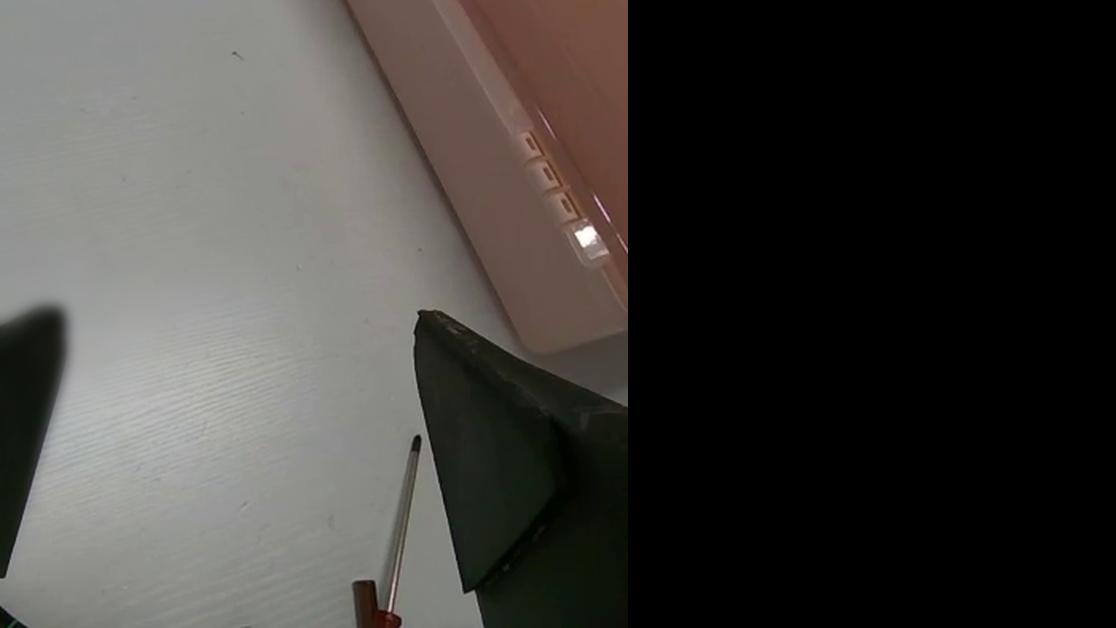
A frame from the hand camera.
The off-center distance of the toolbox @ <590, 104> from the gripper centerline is 16.7 cm to the right.
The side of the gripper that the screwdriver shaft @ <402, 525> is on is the right.
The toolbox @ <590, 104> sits 30.6 cm from the camera.
